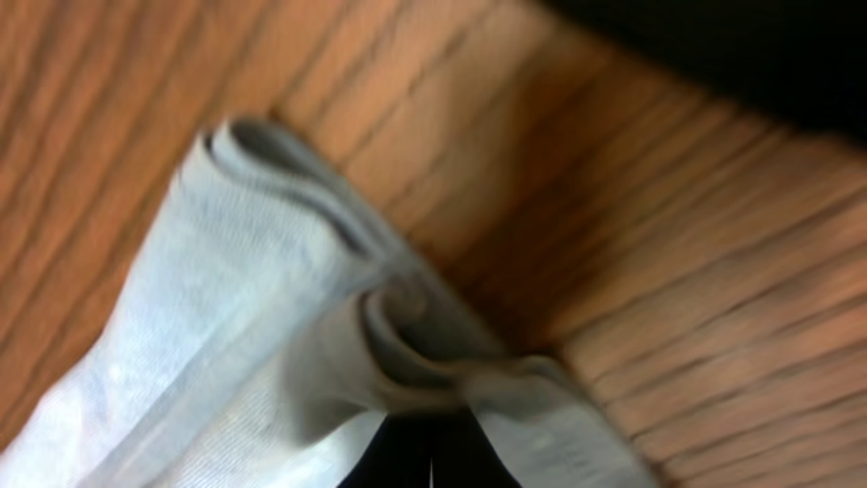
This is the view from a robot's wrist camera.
Specify the displacement of the fingertips to the cloth located at (290, 332), resolved along the gripper's left-right, up-down and forward-back axes. 3.1 cm left, 1.1 cm up, 1.0 cm forward
